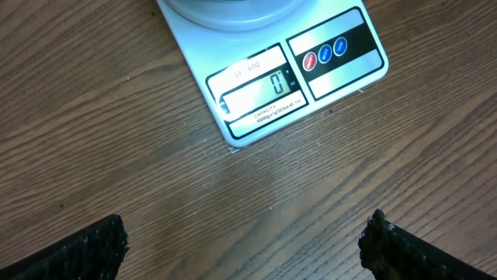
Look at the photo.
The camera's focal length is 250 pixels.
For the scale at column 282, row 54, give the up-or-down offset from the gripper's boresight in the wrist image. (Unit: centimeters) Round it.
up: 4 centimetres
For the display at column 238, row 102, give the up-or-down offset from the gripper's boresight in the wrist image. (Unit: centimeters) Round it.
up: 1 centimetre
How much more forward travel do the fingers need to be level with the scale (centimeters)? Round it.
roughly 14 centimetres
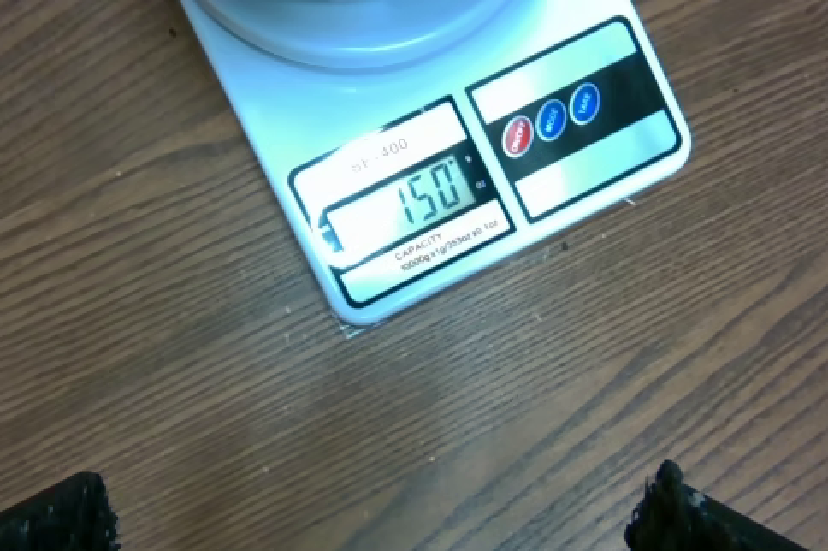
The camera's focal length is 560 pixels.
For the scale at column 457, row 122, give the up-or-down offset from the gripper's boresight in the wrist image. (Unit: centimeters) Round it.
up: 4 centimetres
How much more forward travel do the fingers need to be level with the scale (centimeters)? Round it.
roughly 14 centimetres
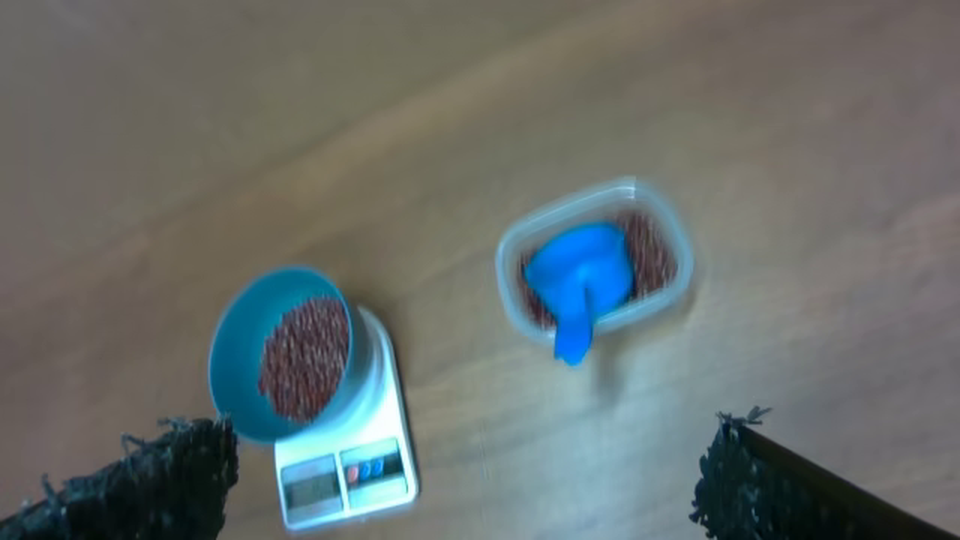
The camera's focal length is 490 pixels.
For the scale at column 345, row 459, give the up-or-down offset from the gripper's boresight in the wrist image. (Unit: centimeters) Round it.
down: 31 centimetres
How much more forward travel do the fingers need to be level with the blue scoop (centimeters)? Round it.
roughly 30 centimetres
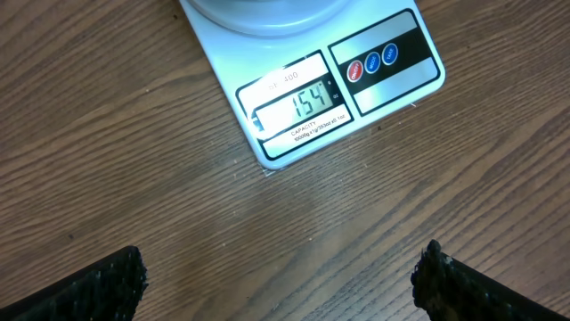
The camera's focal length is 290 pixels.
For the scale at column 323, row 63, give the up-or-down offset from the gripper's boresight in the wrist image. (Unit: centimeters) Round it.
up: 4 centimetres
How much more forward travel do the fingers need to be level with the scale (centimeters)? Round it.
roughly 14 centimetres
